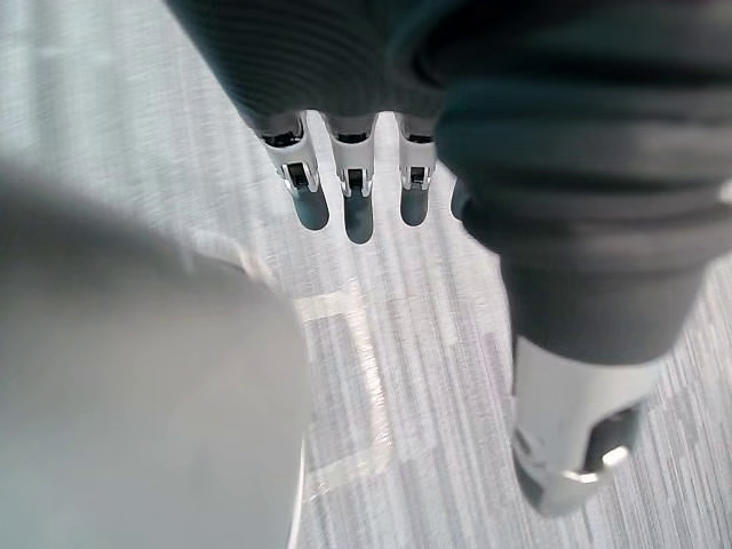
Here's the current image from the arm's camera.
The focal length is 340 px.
Q1. Please report the distance between the lens and point [538, 429].
(1) 6.7 cm
(2) 3.5 cm
A1. (1)

Q2. Which of the two, point [444, 165] or point [216, 143], is further from the camera?
(1) point [444, 165]
(2) point [216, 143]
A2. (2)

Q3. Depth reading at point [275, 71]?
(1) 3.4 cm
(2) 6.5 cm
A3. (2)

Q4. Can you tell how much farther the camera is from point [144, 42] than from point [516, 448]?
(1) 22.0 cm
(2) 6.1 cm
(3) 41.8 cm
(4) 11.6 cm
A4. (3)

Q5. Compute the norm of the vector from point [216, 143] to point [538, 429].
(1) 105.2 cm
(2) 58.0 cm
A5. (2)

Q6. Give the depth of point [325, 396] relative to the camera.
(1) 115.6 cm
(2) 55.8 cm
A6. (2)

